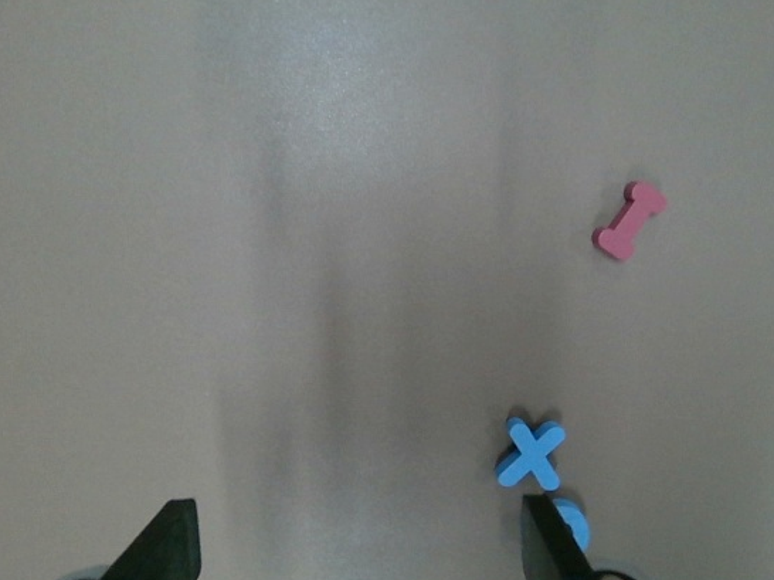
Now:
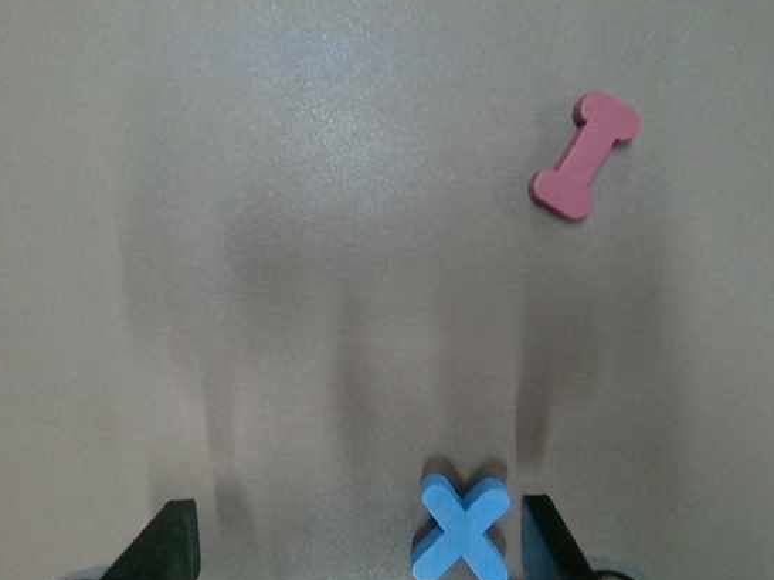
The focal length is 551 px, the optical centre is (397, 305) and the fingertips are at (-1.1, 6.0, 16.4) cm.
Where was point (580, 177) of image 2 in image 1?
[627, 234]
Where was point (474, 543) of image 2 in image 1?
[539, 462]
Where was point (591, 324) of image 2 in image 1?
[625, 325]
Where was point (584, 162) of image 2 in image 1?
[630, 225]
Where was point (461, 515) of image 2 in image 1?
[533, 444]
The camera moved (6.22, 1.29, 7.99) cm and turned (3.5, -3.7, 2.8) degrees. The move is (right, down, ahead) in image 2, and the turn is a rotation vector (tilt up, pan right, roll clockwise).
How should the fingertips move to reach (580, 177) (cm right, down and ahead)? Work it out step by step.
In image 1: (627, 234)
Lens distortion: small
Corrected for the turn = (627, 234) rotated by (-3.5, 3.7, -2.8) degrees = (665, 254)
Shift in x = 665 − 580 = 85 px
Pixels from centre = 665 − 397 = 268 px
Depth = (focal length × move right − pixels from centre × move ahead) ÷ shift = (551 × 6.22 − 268 × 7.99) ÷ 85 = (3427.22 − 2141.32) ÷ 85 = 1285.9 ÷ 85 = 15.1 cm
Right of the camera = (x − centre x) × depth ÷ focal length = (580 − 397) × 15.1 ÷ 551 = 5.0 cm
Down from the camera = (y − centre y) × depth ÷ focal length = (177 − 305) × 15.1 ÷ 551 = -3.5 cm
From the fingertips = (right, down, depth) − fingertips = (5.0, -3.5, 15.1) − (-1.1, 6.0, 16.4) = (6.1, -9.5, -1.3) cm
Between the fingers? no
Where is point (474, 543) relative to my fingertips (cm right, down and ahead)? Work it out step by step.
In image 1: (539, 462)
Lens distortion: small
Corrected for the turn = (539, 462) rotated by (-3.5, 3.7, -2.8) degrees = (590, 494)
Shift in x = 590 − 474 = 116 px
Pixels from centre = 590 − 397 = 193 px
Depth = (focal length × move right − pixels from centre × move ahead) ÷ shift = (551 × 6.22 − 193 × 7.99) ÷ 116 = (3427.22 − 1542.07) ÷ 116 = 1885.15 ÷ 116 = 16.3 cm
Right of the camera = (x − centre x) × depth ÷ focal length = (474 − 397) × 16.3 ÷ 551 = 2.3 cm
Down from the camera = (y − centre y) × depth ÷ focal length = (543 − 305) × 16.3 ÷ 551 = 7.0 cm
From the fingertips = (right, down, depth) − fingertips = (2.3, 7.0, 16.3) − (-1.1, 6.0, 16.4) = (3.4, 1.0, -0.1) cm
Between the fingers? maybe
